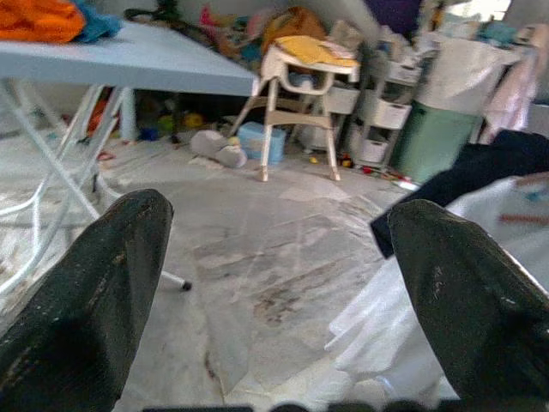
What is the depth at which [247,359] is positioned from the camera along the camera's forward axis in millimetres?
1008

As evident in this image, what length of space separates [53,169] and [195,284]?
0.577m

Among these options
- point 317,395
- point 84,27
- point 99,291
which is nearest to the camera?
point 99,291

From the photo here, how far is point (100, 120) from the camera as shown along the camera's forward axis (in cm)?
90.5

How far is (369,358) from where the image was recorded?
21.43 inches

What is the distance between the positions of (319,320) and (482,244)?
46.95 inches

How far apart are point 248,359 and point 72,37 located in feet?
2.967

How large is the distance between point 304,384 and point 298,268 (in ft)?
1.615

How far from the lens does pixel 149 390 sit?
0.875 metres

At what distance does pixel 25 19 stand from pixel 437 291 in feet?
2.560

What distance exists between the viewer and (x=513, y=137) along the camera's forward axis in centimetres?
51.0

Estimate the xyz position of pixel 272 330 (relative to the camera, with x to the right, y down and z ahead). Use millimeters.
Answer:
(-8, 412, 1114)

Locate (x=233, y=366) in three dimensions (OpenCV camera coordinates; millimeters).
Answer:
(-116, 467, 978)

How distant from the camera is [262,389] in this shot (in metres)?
0.940

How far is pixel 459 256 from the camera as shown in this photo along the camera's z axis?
0.070m

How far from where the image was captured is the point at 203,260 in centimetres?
132.3

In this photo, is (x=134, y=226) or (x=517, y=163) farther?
(x=517, y=163)

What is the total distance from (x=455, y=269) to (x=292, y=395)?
101.4 centimetres

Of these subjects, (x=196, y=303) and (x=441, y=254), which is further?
(x=196, y=303)

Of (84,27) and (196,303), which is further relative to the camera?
(196,303)

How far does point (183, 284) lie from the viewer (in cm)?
115.3

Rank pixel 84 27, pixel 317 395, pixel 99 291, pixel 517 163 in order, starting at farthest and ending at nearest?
pixel 317 395 > pixel 84 27 > pixel 517 163 > pixel 99 291

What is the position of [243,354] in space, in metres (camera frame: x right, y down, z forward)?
(-0.093, 0.448, 1.018)
